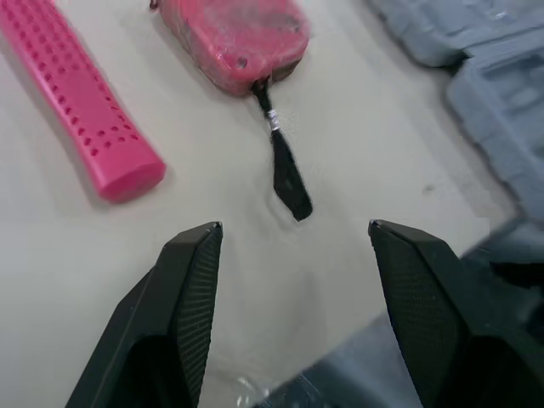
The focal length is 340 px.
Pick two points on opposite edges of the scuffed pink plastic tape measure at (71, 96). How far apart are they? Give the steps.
Physical size ~ 2.0 cm
Endpoints: (54, 109), (101, 76)
Size in the image = sqrt((101 - 54)**2 + (109 - 76)**2) = 57 px
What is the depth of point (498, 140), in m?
0.166
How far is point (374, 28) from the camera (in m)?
0.190
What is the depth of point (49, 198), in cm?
10.7
